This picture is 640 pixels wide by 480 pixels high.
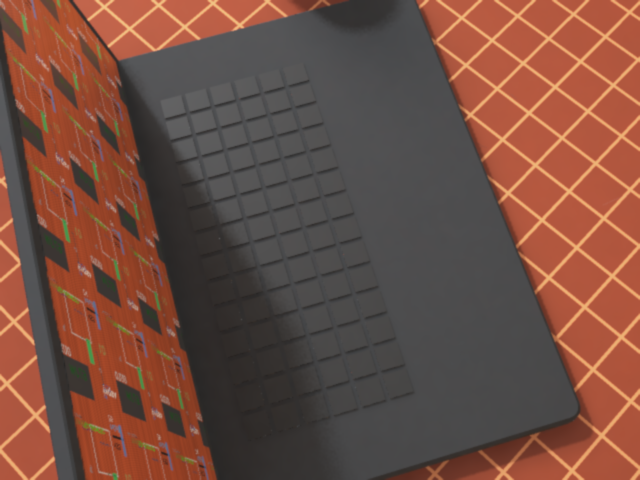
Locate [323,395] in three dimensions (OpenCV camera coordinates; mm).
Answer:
(2, 101, 596)

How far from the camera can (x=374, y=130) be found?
66.9 cm

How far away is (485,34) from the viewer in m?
0.71

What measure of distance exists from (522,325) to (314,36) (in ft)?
0.89

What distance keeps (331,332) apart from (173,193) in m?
0.15

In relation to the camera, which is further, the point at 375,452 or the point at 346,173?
the point at 346,173

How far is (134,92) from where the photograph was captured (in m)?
0.69

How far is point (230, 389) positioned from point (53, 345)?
0.724 feet

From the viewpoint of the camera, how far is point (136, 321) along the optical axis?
51.8cm

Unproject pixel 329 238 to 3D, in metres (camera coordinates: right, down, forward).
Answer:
(0.007, -0.001, 0.637)

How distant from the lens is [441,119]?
0.67 metres

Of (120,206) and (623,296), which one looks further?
(623,296)

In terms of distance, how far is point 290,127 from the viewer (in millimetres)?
671

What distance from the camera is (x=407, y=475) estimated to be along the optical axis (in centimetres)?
58.6

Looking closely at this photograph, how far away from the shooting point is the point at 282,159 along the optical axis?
0.66m

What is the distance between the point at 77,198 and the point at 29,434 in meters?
0.20

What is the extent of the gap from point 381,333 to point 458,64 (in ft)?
0.75

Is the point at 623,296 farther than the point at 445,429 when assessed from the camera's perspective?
Yes

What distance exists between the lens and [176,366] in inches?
22.32

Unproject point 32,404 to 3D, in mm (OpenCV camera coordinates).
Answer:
(-192, 110, 612)

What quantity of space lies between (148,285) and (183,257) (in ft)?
0.23
